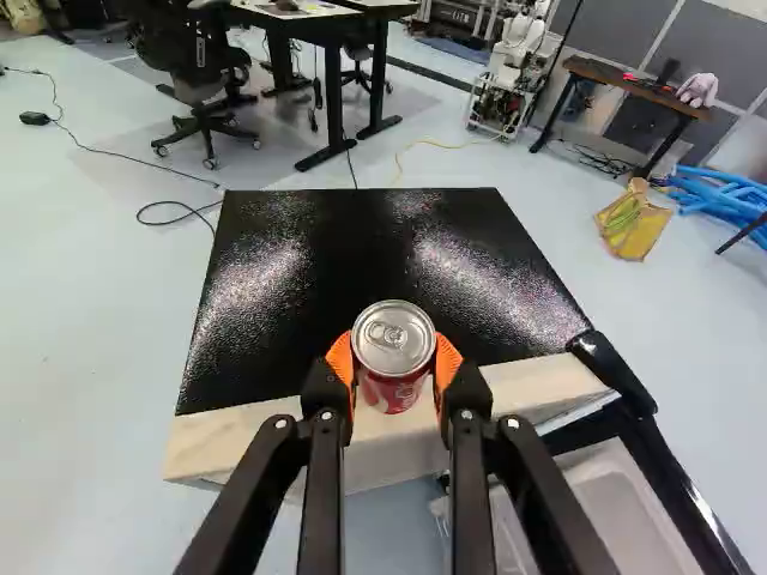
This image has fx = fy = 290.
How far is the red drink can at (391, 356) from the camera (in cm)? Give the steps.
Actual size ~ 5.0 cm
Edge pixels: (351, 344), (428, 367)
Size in the image = sqrt((428 - 351)**2 + (367 - 344)**2) = 80 px
Depth = focal length * actual size / size in the image = 290 * 5.0 / 80 = 18.1 cm
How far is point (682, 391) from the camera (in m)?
1.279
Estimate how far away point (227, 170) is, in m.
1.796
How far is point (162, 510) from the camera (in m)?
0.788
